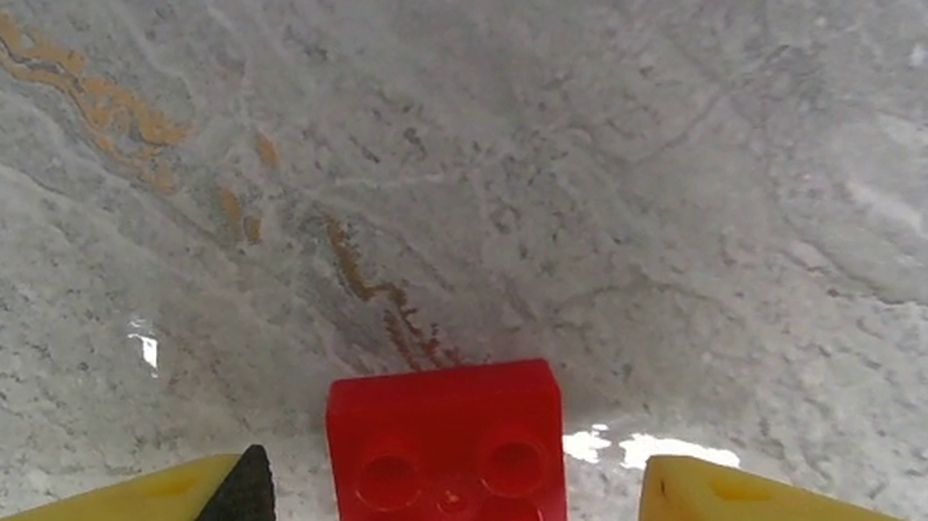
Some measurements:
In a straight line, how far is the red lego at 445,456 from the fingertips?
0.005 m
